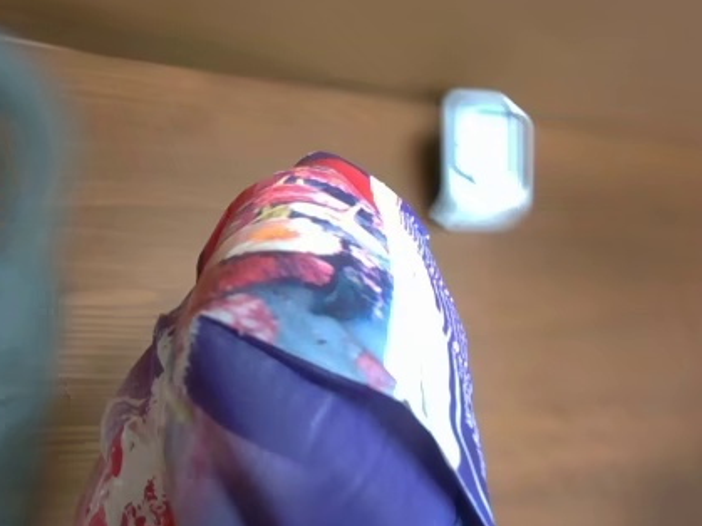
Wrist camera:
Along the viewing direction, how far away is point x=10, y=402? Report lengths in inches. It's roughly 16.3 in from the lens.
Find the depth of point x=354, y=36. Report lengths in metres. Around 0.575 m.
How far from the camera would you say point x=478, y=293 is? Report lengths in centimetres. About 61.4 cm.
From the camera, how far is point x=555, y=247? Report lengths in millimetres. It's 669 mm away.
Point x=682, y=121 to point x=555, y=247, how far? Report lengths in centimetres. They're about 26.0 cm apart.
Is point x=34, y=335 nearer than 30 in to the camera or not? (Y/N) Y
